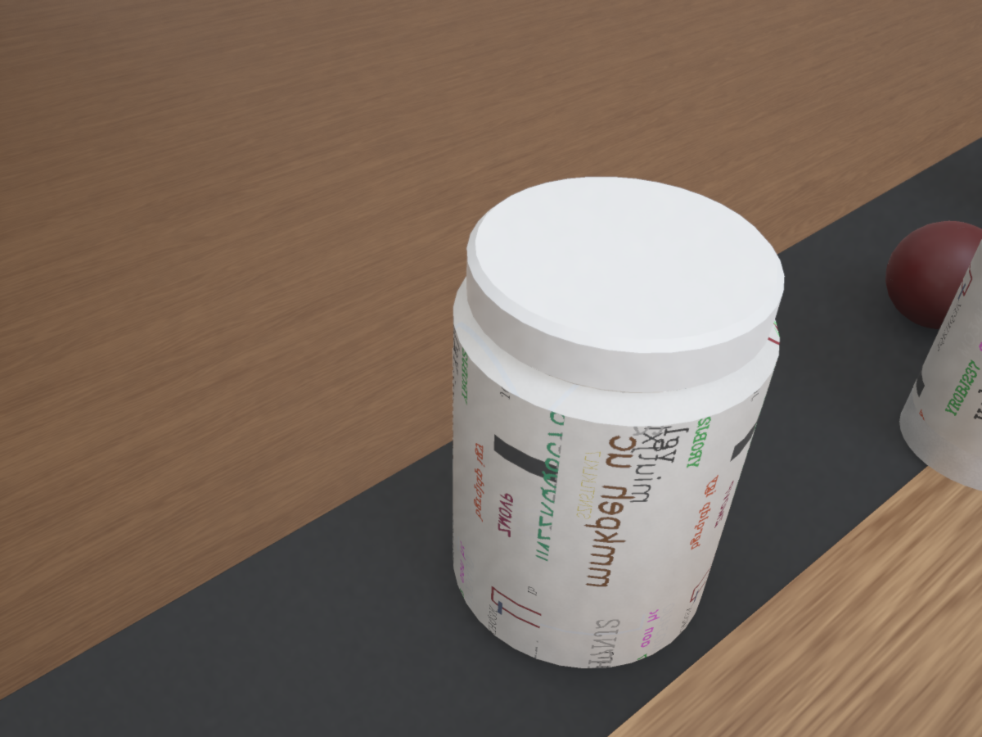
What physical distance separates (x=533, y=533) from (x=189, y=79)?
2212 mm

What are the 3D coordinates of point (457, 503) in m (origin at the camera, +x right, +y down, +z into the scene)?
(-0.010, 0.039, 0.246)

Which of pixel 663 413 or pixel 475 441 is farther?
pixel 475 441

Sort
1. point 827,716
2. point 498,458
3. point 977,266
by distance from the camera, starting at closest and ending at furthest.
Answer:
point 498,458, point 827,716, point 977,266

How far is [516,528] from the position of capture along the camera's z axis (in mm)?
220

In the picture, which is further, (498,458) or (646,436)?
(498,458)

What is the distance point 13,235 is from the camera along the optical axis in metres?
1.56

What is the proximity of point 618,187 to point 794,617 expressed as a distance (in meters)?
0.15

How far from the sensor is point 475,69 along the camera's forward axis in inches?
88.56

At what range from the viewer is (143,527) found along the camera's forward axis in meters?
1.05

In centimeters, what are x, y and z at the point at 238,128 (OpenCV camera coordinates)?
(-57.5, -54.7, 193.1)

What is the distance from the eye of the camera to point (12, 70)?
7.057 feet

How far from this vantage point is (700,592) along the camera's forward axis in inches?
10.03

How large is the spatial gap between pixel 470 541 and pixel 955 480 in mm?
194

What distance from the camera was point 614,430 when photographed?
0.19 m

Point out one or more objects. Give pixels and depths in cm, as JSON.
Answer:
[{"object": "ball", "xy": [930, 270], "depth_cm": 36.5}]

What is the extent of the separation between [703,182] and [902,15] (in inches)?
57.35

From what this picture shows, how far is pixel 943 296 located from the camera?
1.196ft
